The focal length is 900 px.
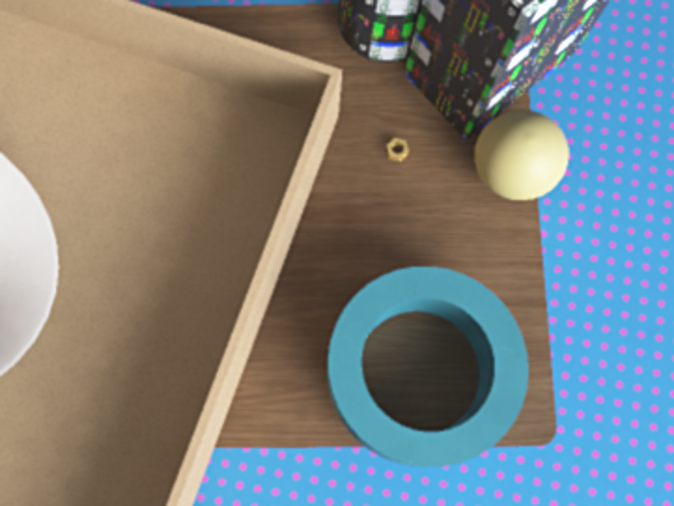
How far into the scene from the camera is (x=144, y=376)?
0.557 metres

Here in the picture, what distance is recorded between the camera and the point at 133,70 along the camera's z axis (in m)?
0.602

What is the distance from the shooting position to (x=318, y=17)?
0.618 metres

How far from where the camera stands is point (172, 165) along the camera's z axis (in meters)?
0.588

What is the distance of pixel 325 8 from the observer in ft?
2.032
